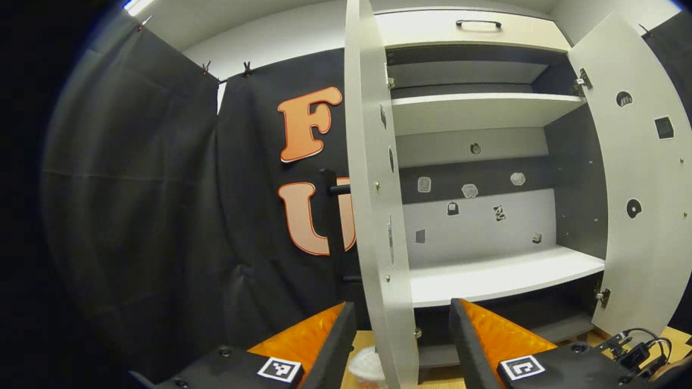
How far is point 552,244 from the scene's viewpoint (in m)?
0.555

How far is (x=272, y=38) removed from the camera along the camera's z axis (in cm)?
114.6

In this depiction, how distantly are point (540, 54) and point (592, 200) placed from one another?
0.456m

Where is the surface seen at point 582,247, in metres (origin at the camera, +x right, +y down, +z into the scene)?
(0.618, 0.171, 0.400)

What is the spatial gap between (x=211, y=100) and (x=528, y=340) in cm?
124.8

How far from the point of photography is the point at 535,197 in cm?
58.1

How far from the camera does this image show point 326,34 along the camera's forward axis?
108.0 cm

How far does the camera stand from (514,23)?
360 mm

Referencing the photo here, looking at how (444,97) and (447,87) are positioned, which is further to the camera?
(447,87)

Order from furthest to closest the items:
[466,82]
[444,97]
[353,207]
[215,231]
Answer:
1. [215,231]
2. [466,82]
3. [444,97]
4. [353,207]

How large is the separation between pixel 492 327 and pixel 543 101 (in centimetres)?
55.2

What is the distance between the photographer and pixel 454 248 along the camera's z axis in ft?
2.126

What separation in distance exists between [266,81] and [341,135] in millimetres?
493

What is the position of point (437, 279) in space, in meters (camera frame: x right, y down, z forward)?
(0.220, 0.245, 0.538)

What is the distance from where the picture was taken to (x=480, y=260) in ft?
1.990

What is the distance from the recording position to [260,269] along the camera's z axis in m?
0.921

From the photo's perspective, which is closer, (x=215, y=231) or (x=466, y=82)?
(x=466, y=82)

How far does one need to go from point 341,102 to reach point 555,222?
0.919m

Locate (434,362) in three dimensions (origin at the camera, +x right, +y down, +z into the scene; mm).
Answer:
(169, 437, 395)

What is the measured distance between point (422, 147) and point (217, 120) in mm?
880

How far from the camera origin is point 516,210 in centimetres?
59.9

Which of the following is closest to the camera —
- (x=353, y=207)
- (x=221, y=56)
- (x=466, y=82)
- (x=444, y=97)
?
(x=353, y=207)

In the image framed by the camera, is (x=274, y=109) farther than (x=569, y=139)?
Yes
